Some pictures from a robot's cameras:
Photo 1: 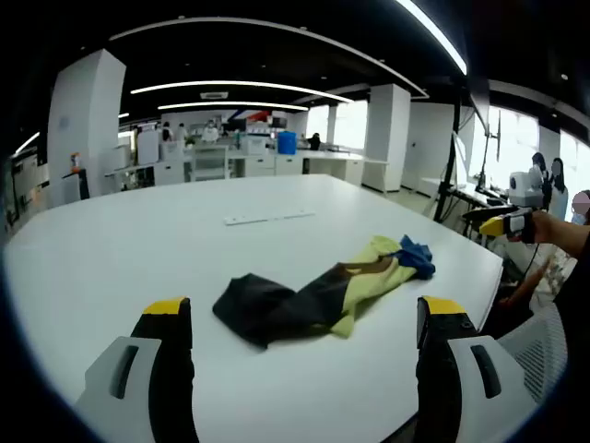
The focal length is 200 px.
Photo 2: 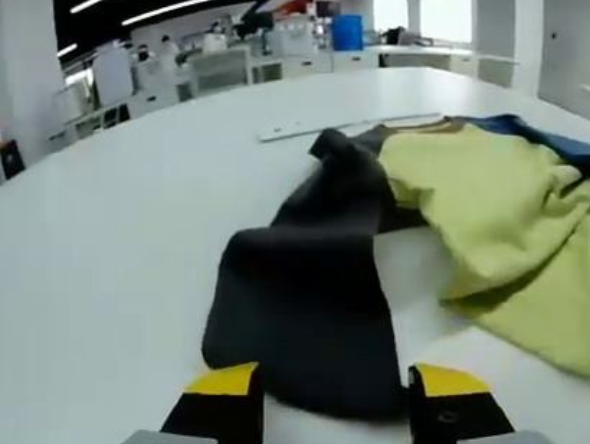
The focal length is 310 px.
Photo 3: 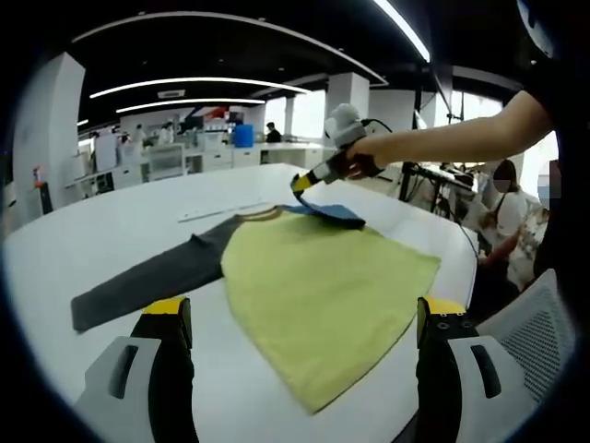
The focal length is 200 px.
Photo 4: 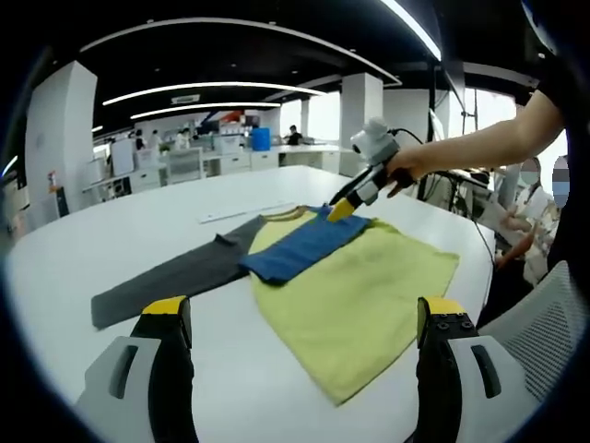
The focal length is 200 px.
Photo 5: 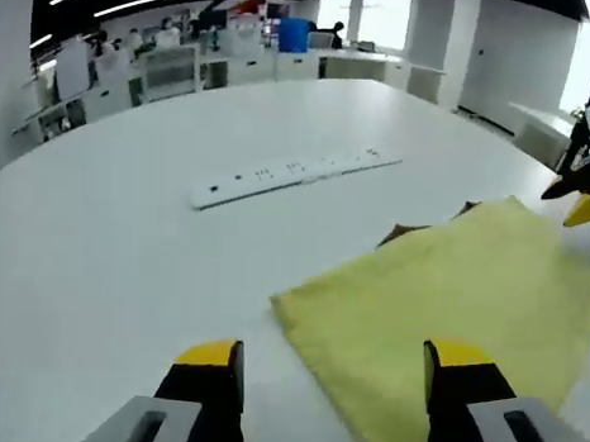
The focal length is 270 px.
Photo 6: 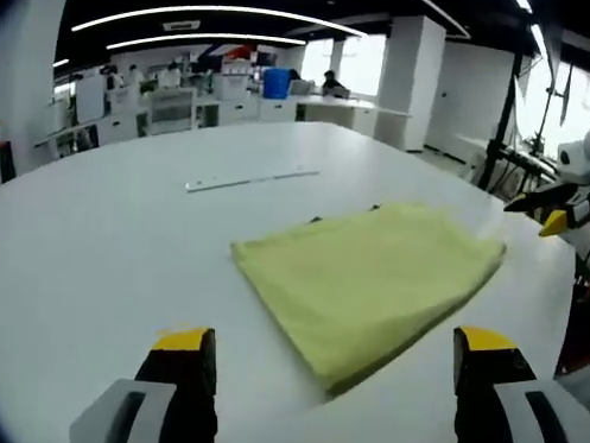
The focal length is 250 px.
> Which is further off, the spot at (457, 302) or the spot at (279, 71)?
The spot at (279, 71).
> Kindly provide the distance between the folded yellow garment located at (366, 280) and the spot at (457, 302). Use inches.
4.5 inches.
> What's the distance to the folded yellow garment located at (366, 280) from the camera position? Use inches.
10.7 inches.
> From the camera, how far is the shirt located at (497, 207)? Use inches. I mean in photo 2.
7.1 inches.
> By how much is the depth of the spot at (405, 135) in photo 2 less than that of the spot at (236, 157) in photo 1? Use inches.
74.0 inches.
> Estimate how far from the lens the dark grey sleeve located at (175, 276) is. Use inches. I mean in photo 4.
10.5 inches.
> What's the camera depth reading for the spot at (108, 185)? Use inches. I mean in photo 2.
15.4 inches.
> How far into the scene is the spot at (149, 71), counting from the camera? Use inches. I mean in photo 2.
75.2 inches.
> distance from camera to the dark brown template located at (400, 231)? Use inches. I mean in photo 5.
9.4 inches.
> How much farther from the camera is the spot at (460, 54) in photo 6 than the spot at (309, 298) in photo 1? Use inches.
125.6 inches.
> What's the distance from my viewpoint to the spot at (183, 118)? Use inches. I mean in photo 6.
76.8 inches.
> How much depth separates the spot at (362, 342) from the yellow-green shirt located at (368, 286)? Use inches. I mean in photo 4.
3.6 inches.
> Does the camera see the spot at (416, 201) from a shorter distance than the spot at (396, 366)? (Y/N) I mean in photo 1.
N.
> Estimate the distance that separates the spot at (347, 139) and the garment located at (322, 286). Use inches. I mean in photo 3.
9.9 inches.
